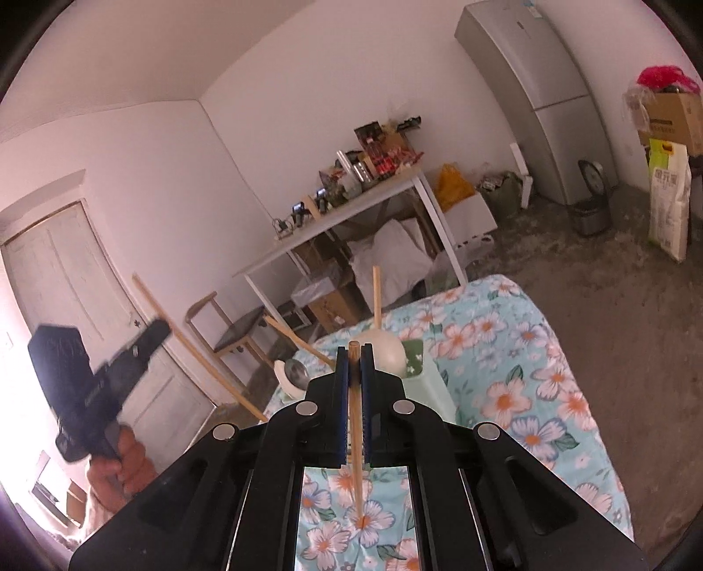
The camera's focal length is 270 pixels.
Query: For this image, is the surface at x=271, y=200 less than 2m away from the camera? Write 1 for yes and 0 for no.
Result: 0
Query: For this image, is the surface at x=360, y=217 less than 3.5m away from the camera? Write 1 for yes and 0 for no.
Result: 1
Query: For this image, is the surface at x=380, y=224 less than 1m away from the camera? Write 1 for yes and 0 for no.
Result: 0
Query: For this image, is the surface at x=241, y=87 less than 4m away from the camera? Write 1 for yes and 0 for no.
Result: 1
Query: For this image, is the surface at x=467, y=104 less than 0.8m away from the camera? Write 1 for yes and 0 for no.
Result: 0
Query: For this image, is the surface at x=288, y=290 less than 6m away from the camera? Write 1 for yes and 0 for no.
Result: 1
